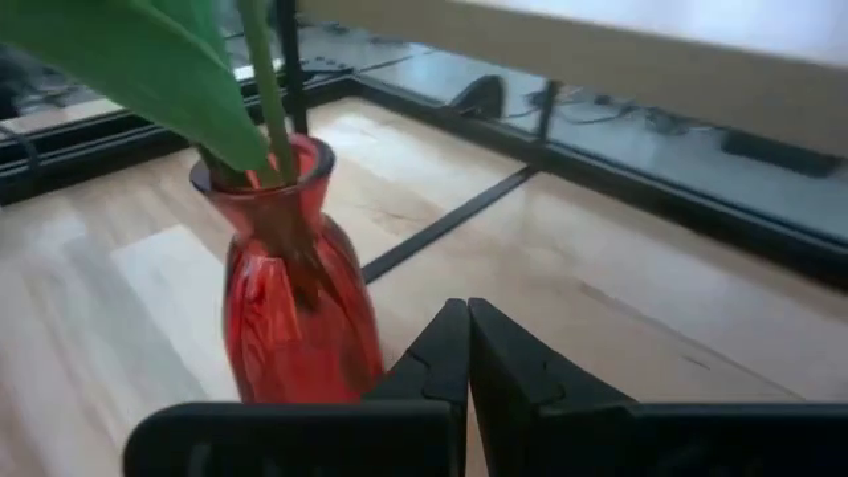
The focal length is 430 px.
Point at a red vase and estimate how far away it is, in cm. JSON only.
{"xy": [298, 312], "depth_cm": 13.0}
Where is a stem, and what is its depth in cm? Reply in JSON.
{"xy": [286, 163], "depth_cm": 10.7}
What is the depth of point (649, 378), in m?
0.190
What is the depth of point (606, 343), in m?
0.205
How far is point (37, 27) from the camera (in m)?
0.056
